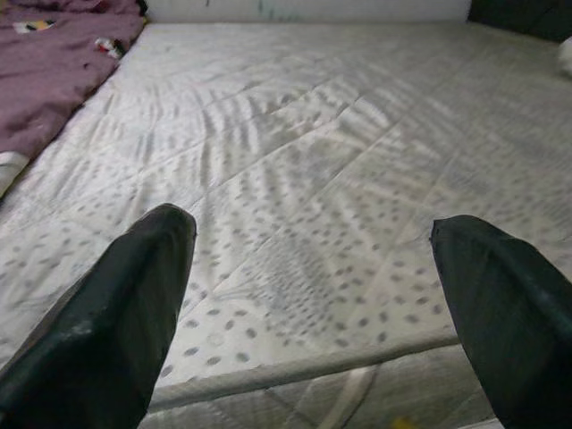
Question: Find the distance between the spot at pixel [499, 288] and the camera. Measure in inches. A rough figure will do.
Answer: 3 in from the camera.

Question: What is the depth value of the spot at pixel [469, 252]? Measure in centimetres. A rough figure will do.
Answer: 8 cm or so.

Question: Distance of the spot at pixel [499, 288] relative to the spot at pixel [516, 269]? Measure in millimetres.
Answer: I'd say 6 mm.

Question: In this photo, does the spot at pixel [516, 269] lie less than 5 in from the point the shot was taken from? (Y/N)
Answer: Y

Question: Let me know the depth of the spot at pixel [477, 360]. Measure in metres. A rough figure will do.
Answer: 0.08 m from the camera.

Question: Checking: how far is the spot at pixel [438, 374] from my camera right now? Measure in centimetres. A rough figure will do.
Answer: I'd say 24 cm.

